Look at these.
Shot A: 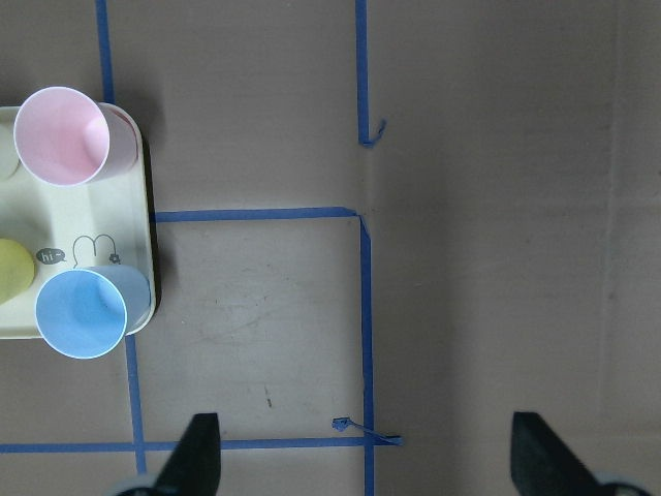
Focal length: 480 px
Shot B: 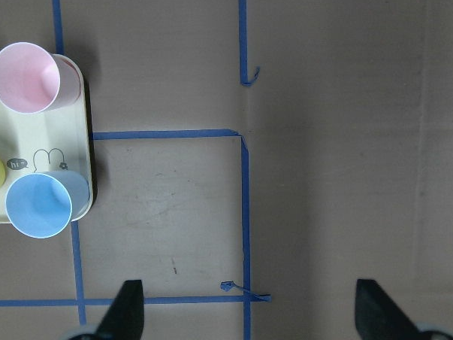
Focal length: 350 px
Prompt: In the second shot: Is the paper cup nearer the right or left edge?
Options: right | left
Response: left

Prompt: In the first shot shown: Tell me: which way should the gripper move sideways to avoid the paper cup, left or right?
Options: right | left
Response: right

